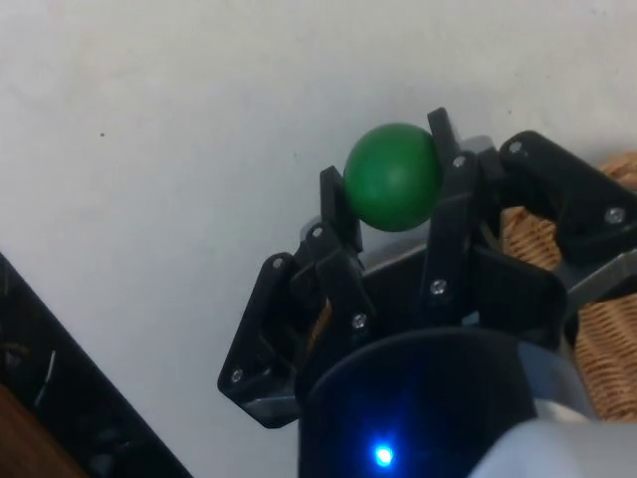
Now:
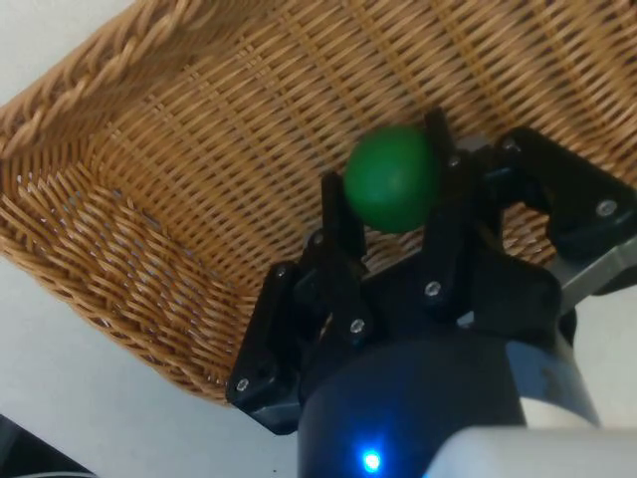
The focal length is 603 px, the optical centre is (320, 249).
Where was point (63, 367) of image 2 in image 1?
[249, 438]
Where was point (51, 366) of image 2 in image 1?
[240, 436]
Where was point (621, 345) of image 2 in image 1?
out of view
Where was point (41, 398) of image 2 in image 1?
[221, 460]
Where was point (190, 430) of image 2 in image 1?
out of view
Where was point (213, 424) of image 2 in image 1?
out of view
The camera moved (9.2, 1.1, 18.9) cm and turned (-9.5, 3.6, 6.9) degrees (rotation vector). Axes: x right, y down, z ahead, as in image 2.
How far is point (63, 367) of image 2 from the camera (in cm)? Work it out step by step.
In image 1: (249, 438)
Lens distortion: small
With the camera's turn undone = (249, 438) rotated by (9.5, -3.6, -6.9) degrees = (230, 343)
Parallax in x = 230 - 63 = 167 px
Pixels from centre = 230 - 320 = -90 px
Depth = (focal length * move right - pixels from centre * move ahead) / parallax = (603 * 9.2 - (-90) * 18.9) / 167 = (5547.6 - (-1701)) / 167 = 7248.6 / 167 = 43.4 cm
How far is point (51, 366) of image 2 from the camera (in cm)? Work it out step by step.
In image 1: (240, 436)
Lens distortion: small
With the camera's turn undone = (240, 436) rotated by (9.5, -3.6, -6.9) degrees = (221, 342)
Parallax in x = 221 - 51 = 170 px
Pixels from centre = 221 - 320 = -99 px
Depth = (focal length * move right - pixels from centre * move ahead) / parallax = (603 * 9.2 - (-99) * 18.9) / 170 = (5547.6 - (-1871.1)) / 170 = 7418.7 / 170 = 43.6 cm
